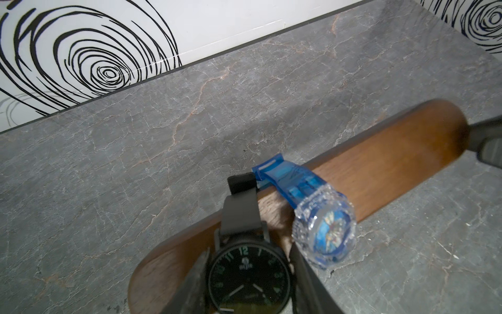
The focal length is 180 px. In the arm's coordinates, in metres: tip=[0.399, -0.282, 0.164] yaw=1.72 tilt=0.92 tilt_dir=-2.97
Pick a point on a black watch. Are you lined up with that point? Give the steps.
Black watch: pixel (249, 274)
Going straight down, the gripper lands at: (249, 258)
Gap right in the image ≈ 0.000 m
Gap up in the image ≈ -0.006 m
Image right, in the arm's axes = (cos(yaw), sin(yaw)) = (cos(1.72), sin(1.72)) = (-0.149, 0.989)
Image up, in the arm's axes = (-sin(yaw), cos(yaw)) = (-0.989, -0.149)
Move = gap right · image right + gap up · image up = 0.000 · (-0.149, 0.989) + (-0.006) · (-0.989, -0.149) = (0.006, 0.001) m
Target = tip + move = (0.399, -0.282) + (0.006, 0.001) = (0.405, -0.281) m
Length of the move = √(0.006² + 0.001²) = 0.006 m
Lined up (within 0.02 m)? 0.006 < 0.02, so yes
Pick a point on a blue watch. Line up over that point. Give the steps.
Blue watch: pixel (324, 230)
Going straight down, the gripper lands at: (249, 258)
Gap right in the image ≈ 0.040 m
Gap up in the image ≈ 0.012 m
Image right, in the arm's axes = (cos(yaw), sin(yaw)) = (cos(1.72), sin(1.72)) = (-0.149, 0.989)
Image up, in the arm's axes = (-sin(yaw), cos(yaw)) = (-0.989, -0.149)
Move = gap right · image right + gap up · image up = 0.040 · (-0.149, 0.989) + 0.012 · (-0.989, -0.149) = (-0.018, 0.038) m
Target = tip + move = (0.399, -0.282) + (-0.018, 0.038) = (0.381, -0.244) m
Length of the move = √((-0.018)² + 0.038²) = 0.042 m
Already lined up (within 0.02 m)? 0.042 ≥ 0.02, so no
